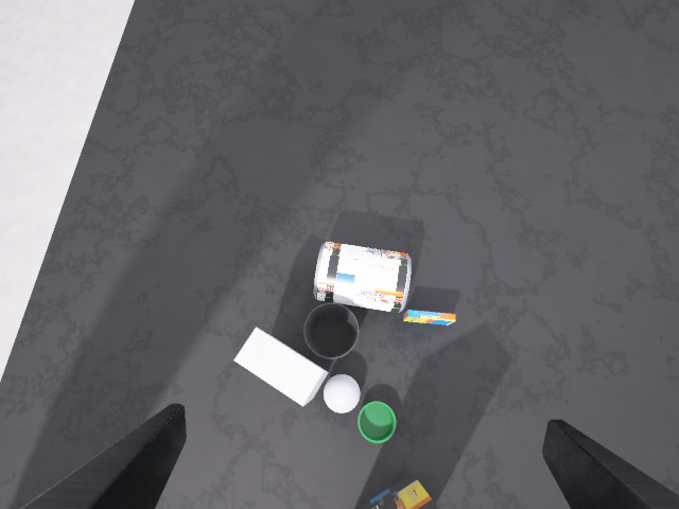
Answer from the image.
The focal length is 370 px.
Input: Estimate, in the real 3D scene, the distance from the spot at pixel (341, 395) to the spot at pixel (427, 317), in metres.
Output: 0.14
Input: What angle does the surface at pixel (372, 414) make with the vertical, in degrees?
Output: 90
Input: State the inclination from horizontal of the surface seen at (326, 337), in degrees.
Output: 0
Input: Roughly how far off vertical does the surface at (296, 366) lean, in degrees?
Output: 90
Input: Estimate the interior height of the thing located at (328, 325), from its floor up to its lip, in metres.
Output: 0.06
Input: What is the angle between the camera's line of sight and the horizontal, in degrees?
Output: 72
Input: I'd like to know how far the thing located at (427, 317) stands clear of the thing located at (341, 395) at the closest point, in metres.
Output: 0.10
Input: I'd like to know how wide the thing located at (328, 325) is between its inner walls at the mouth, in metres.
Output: 0.06
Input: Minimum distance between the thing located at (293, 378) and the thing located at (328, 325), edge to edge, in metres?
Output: 0.01
